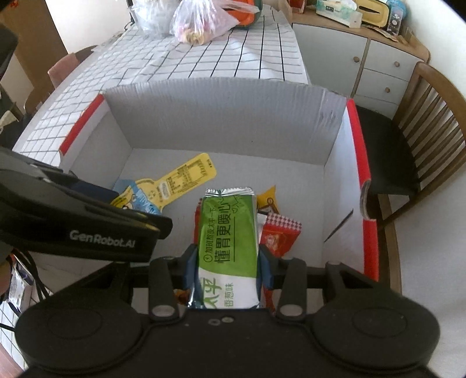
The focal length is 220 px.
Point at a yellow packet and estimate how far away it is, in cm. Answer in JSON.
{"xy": [148, 192], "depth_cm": 17.7}
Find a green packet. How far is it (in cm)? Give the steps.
Location: (229, 243)
Endpoints: (198, 248), (258, 247)
Size in pixels = √((258 - 198)² + (248 - 247)²) = 60 px
Physical size ≈ 3.6 cm
Depth = focal length × physical size / size in pixels = 220 × 3.6 / 60 = 13.2 cm
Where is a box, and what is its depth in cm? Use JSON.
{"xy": [293, 137], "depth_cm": 22.4}
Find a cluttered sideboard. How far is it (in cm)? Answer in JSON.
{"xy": [367, 67], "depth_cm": 58.8}
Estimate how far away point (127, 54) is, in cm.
51.6
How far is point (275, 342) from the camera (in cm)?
4.5
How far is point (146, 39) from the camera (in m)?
0.569
